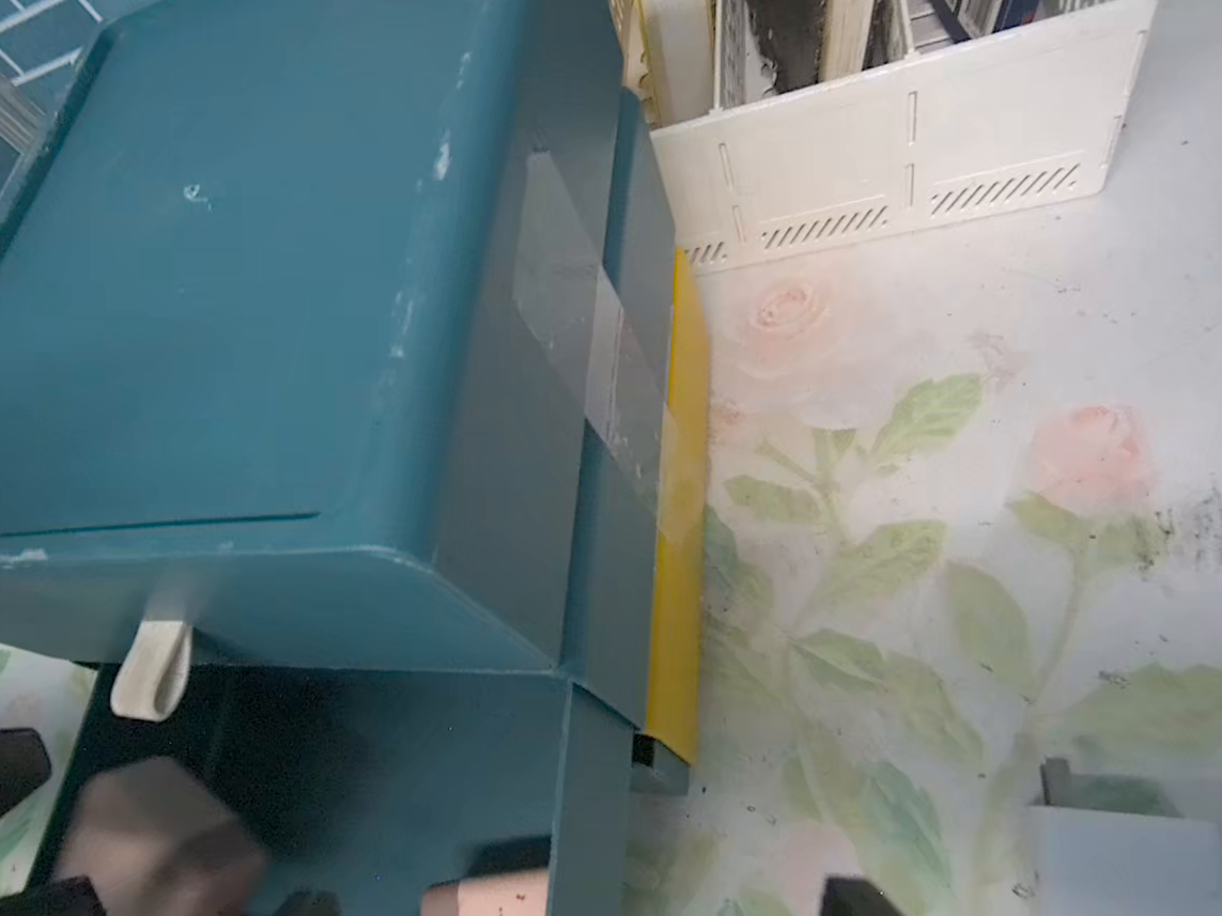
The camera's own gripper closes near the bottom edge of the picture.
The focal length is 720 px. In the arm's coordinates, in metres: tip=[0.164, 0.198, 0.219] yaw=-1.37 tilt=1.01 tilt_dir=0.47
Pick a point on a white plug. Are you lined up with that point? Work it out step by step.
White plug: at (1135, 909)
Spot straight below the gripper: (780, 914)
Error right in the image ≈ 0.106 m
Error up in the image ≈ 0.002 m
Image right, in the arm's axes = (cos(yaw), sin(yaw)) = (cos(-1.37), sin(-1.37)) = (0.199, -0.980)
Image up, in the arm's axes = (-sin(yaw), cos(yaw)) = (0.980, 0.199)
Move = error right × image right + error up × image up = 0.106 × (0.199, -0.980) + 0.002 × (0.980, 0.199) = (0.023, -0.103) m
Target = tip + move = (0.164, 0.198) + (0.023, -0.103) = (0.187, 0.095) m
Length of the move = √(0.023² + (-0.103)²) = 0.106 m
Lined up (within 0.02 m)? 0.106 ≥ 0.02, so no
